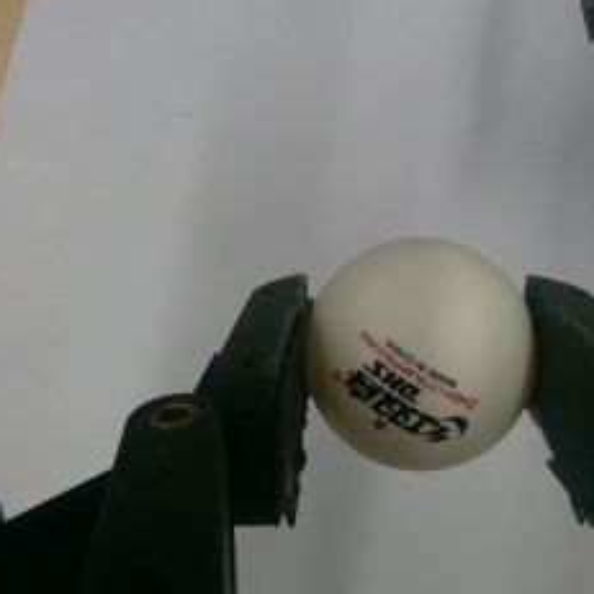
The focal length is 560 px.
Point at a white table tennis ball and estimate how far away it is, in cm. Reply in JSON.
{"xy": [417, 358], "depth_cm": 7.5}
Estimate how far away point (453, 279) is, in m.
0.080
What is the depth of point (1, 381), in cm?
29.3
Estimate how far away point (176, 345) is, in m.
0.278
